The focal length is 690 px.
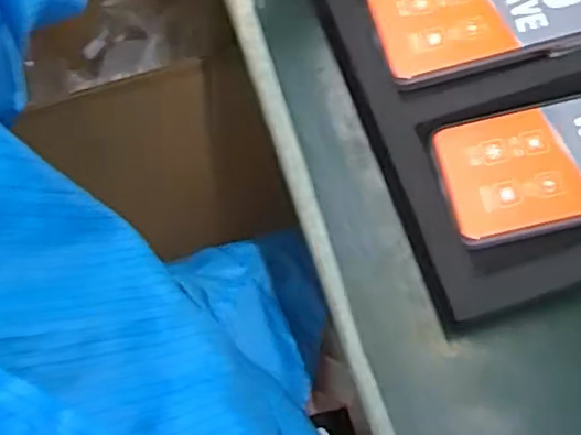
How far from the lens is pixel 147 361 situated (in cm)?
28.3

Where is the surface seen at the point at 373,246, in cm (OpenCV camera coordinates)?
(5.1, 1.8, 42.0)

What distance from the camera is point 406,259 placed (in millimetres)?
412

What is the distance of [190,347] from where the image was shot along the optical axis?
300 millimetres

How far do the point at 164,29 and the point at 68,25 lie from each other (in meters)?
0.192

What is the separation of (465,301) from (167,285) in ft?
0.525

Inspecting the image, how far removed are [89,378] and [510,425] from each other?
0.738 ft

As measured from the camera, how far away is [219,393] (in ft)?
0.963

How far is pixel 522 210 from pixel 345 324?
121mm

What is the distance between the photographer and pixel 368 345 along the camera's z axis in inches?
15.52

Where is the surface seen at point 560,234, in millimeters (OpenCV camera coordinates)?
(155, 9, 385)

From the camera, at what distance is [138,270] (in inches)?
12.29

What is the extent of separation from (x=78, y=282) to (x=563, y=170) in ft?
0.894

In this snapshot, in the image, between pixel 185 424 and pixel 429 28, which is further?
pixel 429 28

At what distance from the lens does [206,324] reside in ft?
1.025

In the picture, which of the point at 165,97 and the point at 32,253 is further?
the point at 165,97

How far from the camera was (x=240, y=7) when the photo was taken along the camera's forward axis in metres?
0.492

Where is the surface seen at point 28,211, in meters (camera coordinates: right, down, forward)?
(-0.100, -0.002, 0.278)

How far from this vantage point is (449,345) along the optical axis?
38.7 cm

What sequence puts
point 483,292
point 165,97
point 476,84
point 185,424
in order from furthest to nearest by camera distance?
point 165,97
point 476,84
point 483,292
point 185,424

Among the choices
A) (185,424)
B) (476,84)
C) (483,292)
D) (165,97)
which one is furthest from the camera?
(165,97)

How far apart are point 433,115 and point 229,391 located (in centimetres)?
20.9

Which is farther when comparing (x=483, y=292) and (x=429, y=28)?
(x=429, y=28)
